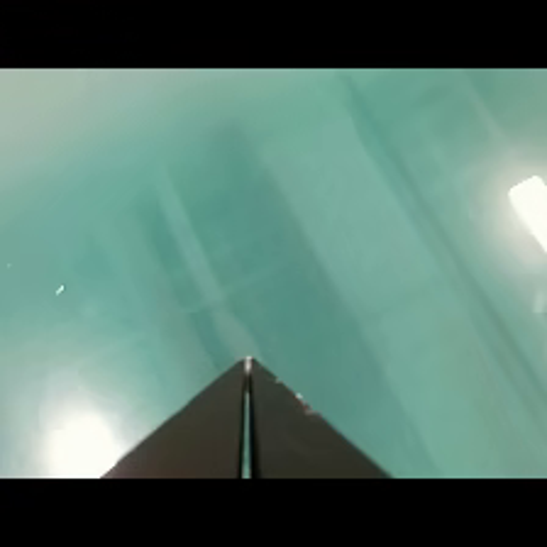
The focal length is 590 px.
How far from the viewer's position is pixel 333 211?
50.0cm

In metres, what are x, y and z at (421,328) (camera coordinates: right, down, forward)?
(0.135, 0.037, 0.477)

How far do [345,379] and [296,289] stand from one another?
0.269 ft

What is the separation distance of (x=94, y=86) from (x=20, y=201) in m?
0.123

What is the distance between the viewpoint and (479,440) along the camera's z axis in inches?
17.95

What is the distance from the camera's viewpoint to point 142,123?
0.512 metres

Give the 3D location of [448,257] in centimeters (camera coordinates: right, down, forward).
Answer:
(16.3, -2.1, 49.5)

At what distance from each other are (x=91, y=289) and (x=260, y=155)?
0.602ft

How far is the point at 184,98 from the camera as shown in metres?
0.523

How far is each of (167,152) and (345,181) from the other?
15.6 centimetres

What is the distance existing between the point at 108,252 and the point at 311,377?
0.191 meters

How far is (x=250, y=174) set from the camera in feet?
1.658

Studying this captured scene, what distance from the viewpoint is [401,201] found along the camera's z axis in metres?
0.506

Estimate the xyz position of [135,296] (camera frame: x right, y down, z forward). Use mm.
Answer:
(-95, 11, 468)

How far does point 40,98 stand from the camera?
1.677ft

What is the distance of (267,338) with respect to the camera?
46.6 centimetres

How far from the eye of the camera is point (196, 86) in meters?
0.527

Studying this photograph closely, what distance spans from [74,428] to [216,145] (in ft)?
0.855
